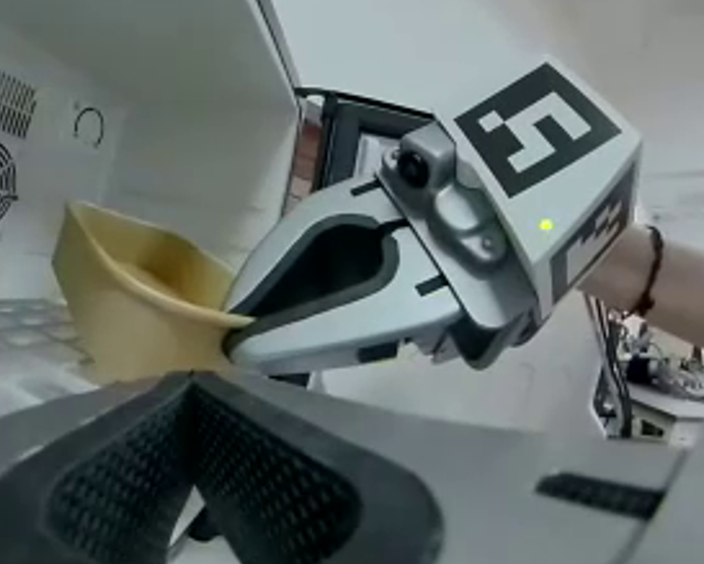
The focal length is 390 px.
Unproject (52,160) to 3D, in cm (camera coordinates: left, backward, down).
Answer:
(26.9, -27.3, -10.2)

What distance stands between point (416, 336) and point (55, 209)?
336mm

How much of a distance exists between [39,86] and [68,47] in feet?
0.149

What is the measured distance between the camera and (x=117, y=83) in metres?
0.295

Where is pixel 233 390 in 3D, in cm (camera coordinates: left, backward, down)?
(3.1, -10.9, 3.2)

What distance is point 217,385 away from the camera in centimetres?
11.0

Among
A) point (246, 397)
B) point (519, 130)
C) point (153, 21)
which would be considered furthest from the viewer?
point (153, 21)

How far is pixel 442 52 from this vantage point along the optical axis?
1282 millimetres

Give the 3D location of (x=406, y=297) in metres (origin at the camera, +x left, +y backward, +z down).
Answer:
(-0.023, -0.180, 0.007)

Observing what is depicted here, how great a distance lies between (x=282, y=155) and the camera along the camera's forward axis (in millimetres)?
365

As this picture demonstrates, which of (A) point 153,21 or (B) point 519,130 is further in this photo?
(A) point 153,21

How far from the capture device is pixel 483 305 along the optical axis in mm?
173

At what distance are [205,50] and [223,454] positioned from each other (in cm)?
26.6

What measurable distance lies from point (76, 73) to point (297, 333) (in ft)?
1.054

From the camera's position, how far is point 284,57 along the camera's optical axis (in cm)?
27.6

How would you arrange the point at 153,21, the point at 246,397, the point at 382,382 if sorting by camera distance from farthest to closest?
the point at 382,382 > the point at 153,21 > the point at 246,397

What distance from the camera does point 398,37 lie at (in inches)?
43.03

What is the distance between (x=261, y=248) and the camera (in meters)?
0.196

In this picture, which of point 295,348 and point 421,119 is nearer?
point 295,348

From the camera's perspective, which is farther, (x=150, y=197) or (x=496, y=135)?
(x=150, y=197)

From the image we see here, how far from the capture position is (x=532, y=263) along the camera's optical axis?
154 millimetres

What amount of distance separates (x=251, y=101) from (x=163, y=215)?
0.496 ft

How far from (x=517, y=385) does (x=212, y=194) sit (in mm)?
387
